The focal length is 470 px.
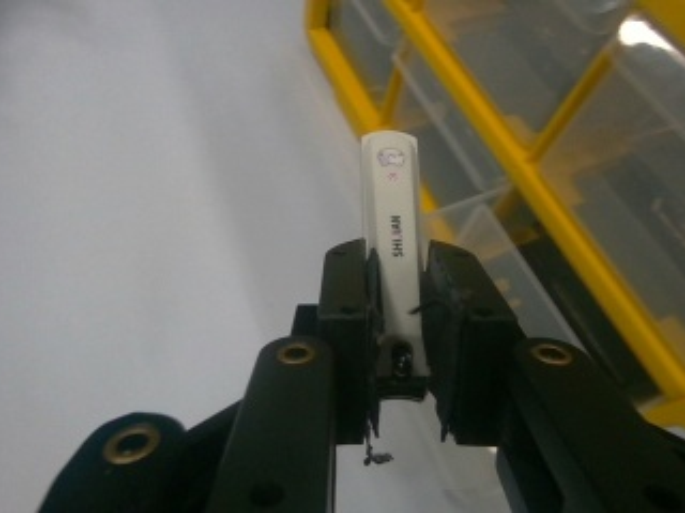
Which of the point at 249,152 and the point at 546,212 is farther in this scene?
the point at 249,152

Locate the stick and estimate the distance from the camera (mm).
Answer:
[392, 229], 96 mm

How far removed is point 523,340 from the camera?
0.073 metres

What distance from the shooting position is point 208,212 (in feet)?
1.084

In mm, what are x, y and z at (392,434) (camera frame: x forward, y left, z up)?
(272, -30, -105)

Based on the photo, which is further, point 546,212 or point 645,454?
point 546,212

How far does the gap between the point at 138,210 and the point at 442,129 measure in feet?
0.691

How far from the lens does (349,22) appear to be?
0.368 meters

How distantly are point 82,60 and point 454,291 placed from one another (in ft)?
1.372

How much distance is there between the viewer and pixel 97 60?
0.387m

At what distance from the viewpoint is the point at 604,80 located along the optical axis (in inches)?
7.05

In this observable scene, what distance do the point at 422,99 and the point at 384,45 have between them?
7.4cm

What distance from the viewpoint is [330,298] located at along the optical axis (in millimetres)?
81

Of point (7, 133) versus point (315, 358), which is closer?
point (315, 358)

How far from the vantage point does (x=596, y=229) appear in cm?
20.4

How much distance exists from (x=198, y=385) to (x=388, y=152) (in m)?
0.220

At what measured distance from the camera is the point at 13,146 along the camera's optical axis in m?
0.336

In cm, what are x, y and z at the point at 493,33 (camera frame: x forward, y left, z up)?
(22.9, -7.5, 11.1)
